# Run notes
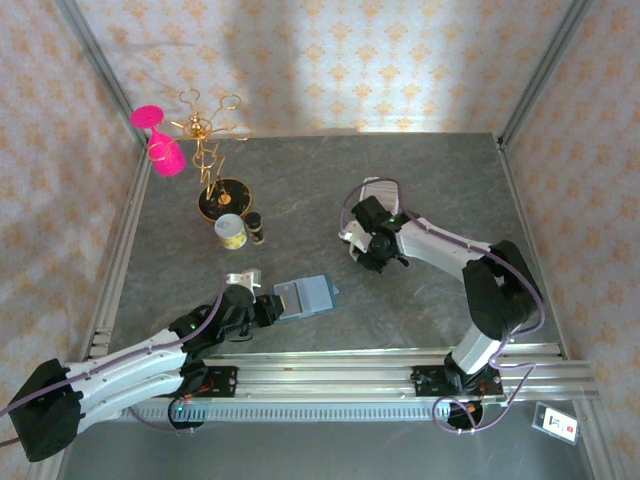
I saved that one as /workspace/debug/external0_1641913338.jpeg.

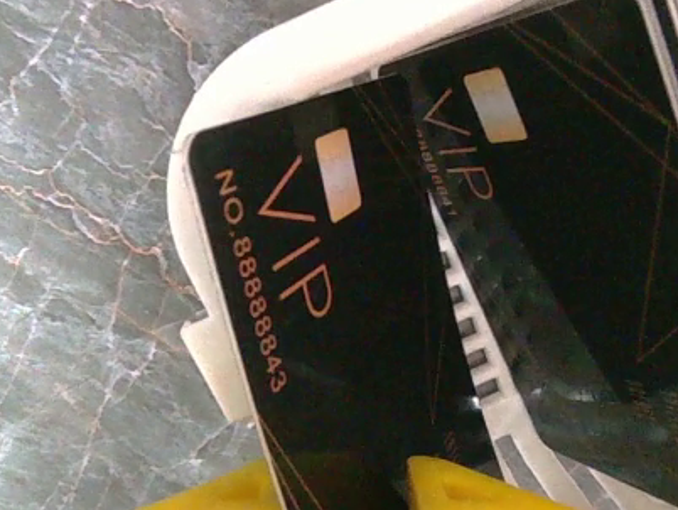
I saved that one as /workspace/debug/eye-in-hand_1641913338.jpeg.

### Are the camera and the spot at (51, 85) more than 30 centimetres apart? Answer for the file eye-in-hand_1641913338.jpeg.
no

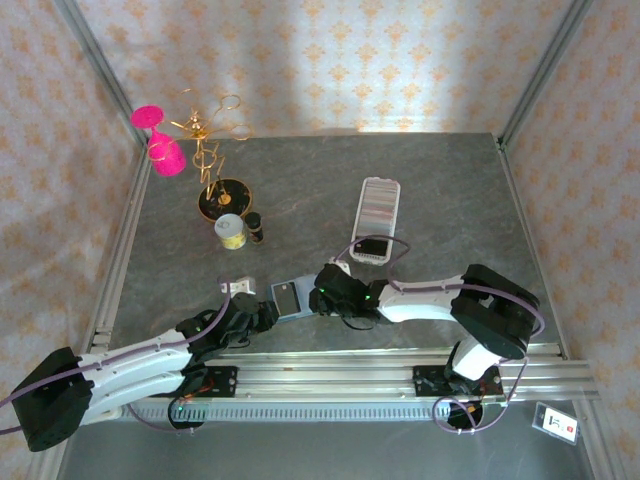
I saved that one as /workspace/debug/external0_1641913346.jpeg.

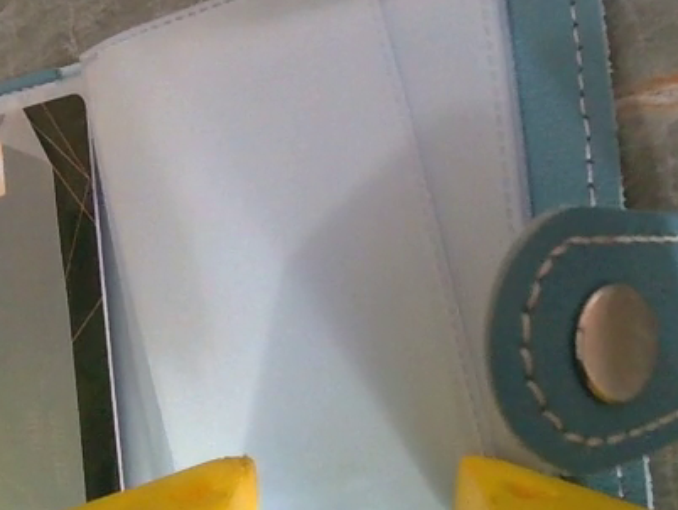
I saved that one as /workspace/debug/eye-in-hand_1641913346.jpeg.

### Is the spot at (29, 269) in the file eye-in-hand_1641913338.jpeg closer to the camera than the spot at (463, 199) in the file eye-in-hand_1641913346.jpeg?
no

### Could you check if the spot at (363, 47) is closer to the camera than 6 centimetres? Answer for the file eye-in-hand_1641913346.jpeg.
no

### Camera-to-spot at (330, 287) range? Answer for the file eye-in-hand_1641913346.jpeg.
9.8 centimetres

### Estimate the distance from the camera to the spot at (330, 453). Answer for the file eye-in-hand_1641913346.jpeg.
9.9 centimetres

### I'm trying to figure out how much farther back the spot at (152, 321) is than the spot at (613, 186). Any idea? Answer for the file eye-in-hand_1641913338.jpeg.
4.3 centimetres

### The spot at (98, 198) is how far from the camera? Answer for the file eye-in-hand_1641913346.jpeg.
11.7 centimetres

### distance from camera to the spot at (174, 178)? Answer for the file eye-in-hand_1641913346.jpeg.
10.7 centimetres

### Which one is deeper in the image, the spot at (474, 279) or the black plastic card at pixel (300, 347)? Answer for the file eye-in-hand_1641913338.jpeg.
the spot at (474, 279)

